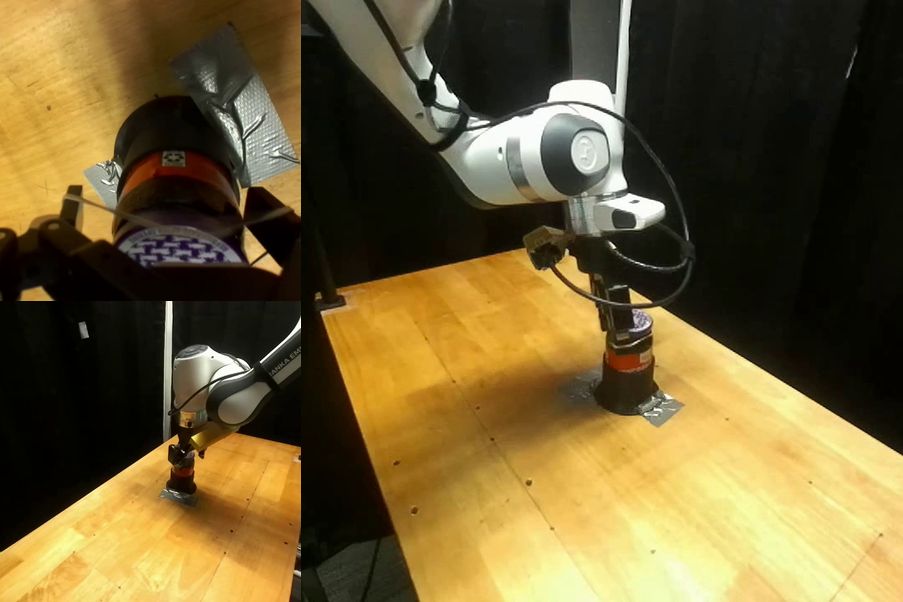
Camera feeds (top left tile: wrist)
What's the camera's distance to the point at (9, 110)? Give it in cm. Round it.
26 cm
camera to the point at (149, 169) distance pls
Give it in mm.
188 mm
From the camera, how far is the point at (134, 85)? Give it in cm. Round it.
25 cm
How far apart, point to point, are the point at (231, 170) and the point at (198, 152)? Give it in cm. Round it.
3 cm
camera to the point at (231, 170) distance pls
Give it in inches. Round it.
8 in
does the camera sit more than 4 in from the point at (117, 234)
yep
